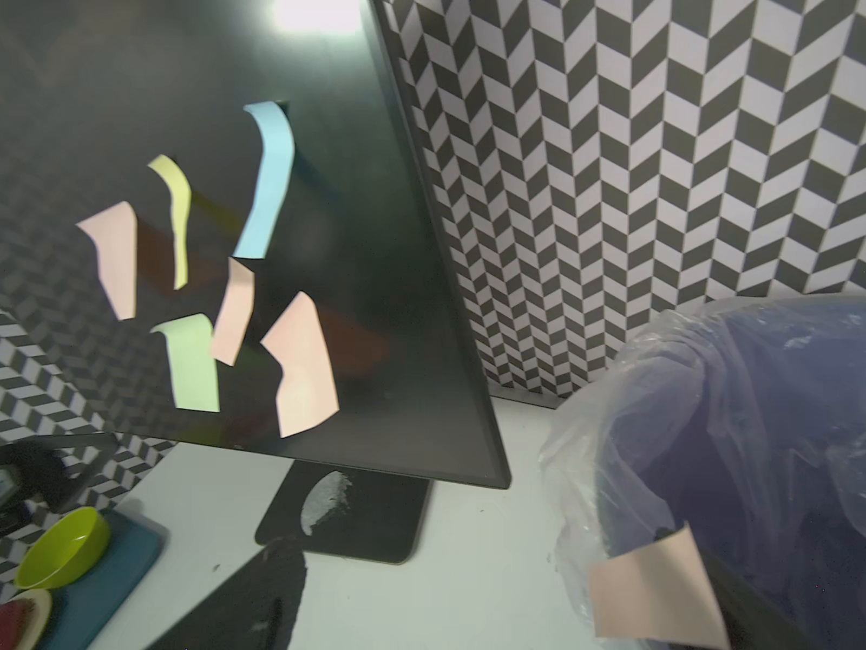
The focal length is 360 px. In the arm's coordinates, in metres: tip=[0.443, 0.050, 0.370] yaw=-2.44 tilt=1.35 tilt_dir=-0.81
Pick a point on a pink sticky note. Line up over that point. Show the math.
Pink sticky note: pixel (655, 594)
Going straight down, the gripper lands: below the picture
Error right in the picture ≈ 0.043 m
Error up in the picture ≈ -0.011 m (measured parallel to the ground, though from here the point appears above the landing spot)
Picture right, in the arm's axes = (cos(yaw), sin(yaw)) = (cos(-2.44), sin(-2.44)) = (-0.764, -0.645)
Picture up, in the arm's axes = (-sin(yaw), cos(yaw)) = (0.645, -0.764)
Move = error right · picture right + error up · picture up = 0.043 · (-0.764, -0.645) + (-0.011) · (0.645, -0.764) = (-0.040, -0.019) m
New position = tip + move = (0.443, 0.050) + (-0.040, -0.019) = (0.403, 0.031) m
Length of the move = √((-0.040)² + (-0.019)²) = 0.044 m
Already lined up (within 0.02 m)? 0.044 ≥ 0.02, so no
